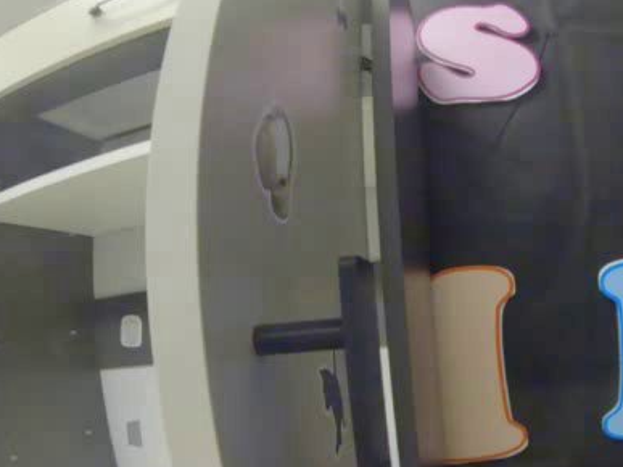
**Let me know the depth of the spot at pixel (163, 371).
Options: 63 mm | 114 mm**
114 mm

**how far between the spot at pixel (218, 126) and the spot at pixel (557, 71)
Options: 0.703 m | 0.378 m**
0.703 m

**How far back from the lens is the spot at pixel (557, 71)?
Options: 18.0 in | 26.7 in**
26.7 in

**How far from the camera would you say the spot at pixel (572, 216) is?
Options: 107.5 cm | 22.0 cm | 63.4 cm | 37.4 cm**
63.4 cm

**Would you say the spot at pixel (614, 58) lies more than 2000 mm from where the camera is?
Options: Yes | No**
No

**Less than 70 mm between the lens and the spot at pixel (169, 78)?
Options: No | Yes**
No

